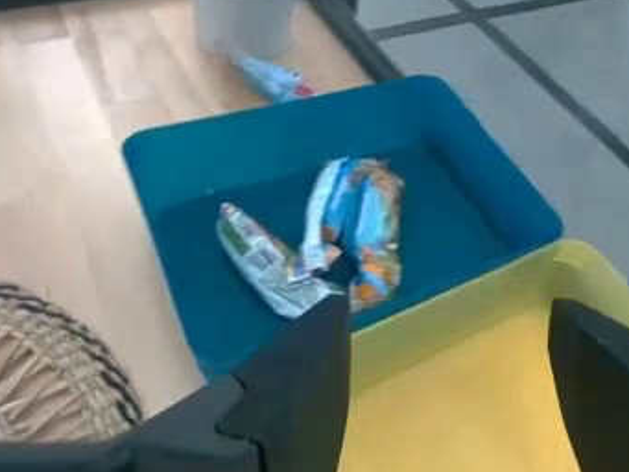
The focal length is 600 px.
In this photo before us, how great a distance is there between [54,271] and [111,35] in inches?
10.70

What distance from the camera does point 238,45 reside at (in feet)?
1.840

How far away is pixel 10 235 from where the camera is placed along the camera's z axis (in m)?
0.439

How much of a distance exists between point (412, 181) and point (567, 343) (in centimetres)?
41.3

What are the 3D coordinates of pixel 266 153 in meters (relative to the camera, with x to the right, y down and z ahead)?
(-0.035, -0.064, 0.469)

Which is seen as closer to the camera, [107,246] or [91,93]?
[107,246]

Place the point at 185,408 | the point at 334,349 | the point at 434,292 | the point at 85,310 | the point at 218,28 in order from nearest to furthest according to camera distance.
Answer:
the point at 185,408
the point at 334,349
the point at 434,292
the point at 85,310
the point at 218,28

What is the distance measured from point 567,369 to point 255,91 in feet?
1.631

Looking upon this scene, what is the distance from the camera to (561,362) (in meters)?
0.092

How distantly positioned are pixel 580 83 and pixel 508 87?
0.954 ft

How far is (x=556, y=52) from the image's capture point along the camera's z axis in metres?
2.162

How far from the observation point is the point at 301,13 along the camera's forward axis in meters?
0.636

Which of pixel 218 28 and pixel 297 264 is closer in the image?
pixel 297 264

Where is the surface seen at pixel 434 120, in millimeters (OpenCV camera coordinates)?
(103, -98, 498)

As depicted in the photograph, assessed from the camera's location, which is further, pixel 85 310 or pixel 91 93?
pixel 91 93

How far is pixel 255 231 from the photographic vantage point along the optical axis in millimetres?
418

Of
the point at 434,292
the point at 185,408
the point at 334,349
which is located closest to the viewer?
the point at 185,408

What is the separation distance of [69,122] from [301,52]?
0.727 ft

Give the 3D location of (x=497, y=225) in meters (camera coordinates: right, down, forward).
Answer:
(0.145, -0.008, 0.456)

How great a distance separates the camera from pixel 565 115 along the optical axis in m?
1.929

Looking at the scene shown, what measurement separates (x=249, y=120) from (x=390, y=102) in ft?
0.391

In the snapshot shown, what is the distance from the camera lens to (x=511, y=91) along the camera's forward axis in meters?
1.989

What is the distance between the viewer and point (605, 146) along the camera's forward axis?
1.841 metres
